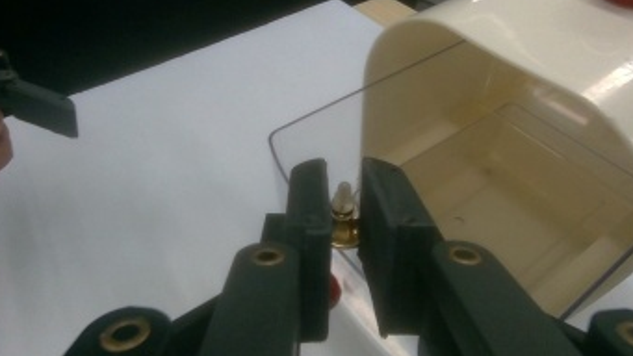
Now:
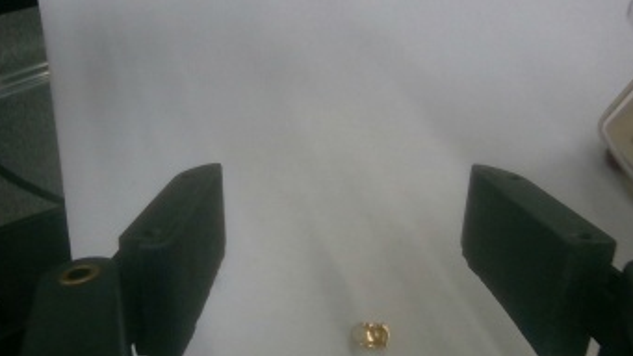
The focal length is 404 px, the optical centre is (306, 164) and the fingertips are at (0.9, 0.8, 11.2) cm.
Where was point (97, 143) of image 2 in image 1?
[16, 299]
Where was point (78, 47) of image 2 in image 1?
[2, 222]
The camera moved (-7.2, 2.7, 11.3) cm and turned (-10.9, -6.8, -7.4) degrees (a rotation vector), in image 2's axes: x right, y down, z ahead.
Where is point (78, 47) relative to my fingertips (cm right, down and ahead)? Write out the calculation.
Same point in image 1: (2, 222)
Lens distortion: small
Without the rotation = (2, 222) rotated by (10.9, 6.8, 7.4) degrees = (72, 110)
Shift in y = 110 − 47 = 63 px
Pixels from centre = 110 − 164 = -54 px
Depth = (focal length × move down − pixels from centre × move ahead) ÷ shift = (404 × 2.7 − (-54) × 11.3) ÷ 63 = (1090.8 − (-610.2)) ÷ 63 = 1701 ÷ 63 = 27.0 cm
Right of the camera = (x − centre x) × depth ÷ focal length = (78 − 306) × 27.0 ÷ 404 = -15.2 cm
Down from the camera = (y − centre y) × depth ÷ focal length = (47 − 164) × 27.0 ÷ 404 = -7.8 cm
Offset = (right, down, depth) − fingertips = (-15.2, -7.8, 27.0) − (0.9, 0.8, 11.2) = (-16.1, -8.6, 15.8) cm
Would closing now pinch that exact spot? no
